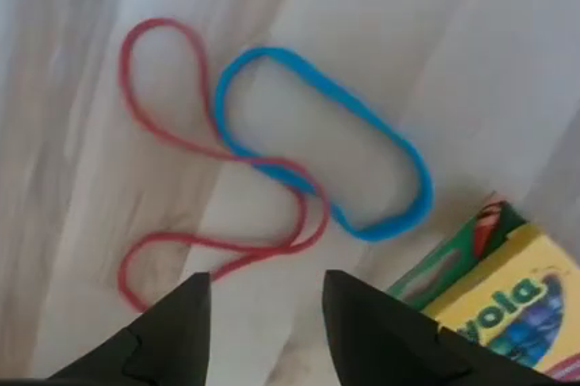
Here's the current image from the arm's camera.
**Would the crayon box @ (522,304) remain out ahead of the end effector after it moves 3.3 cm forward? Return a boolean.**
False

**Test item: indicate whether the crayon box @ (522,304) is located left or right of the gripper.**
Right, that's it.

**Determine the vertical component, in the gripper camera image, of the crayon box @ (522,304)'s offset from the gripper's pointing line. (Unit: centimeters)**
Moving 1.4 cm down aligns it.

